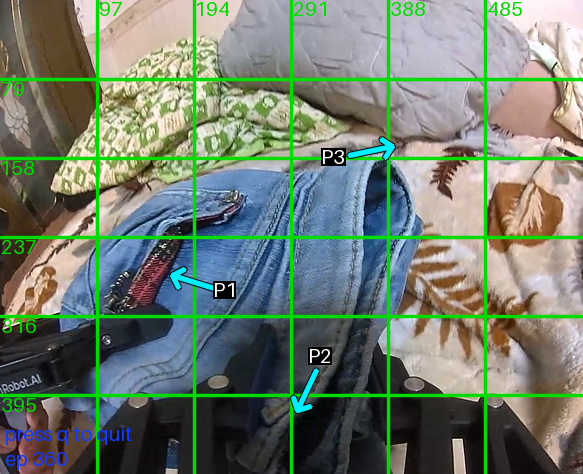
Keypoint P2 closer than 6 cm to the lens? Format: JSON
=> {"value": false}
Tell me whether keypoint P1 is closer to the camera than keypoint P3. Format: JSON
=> {"value": true}
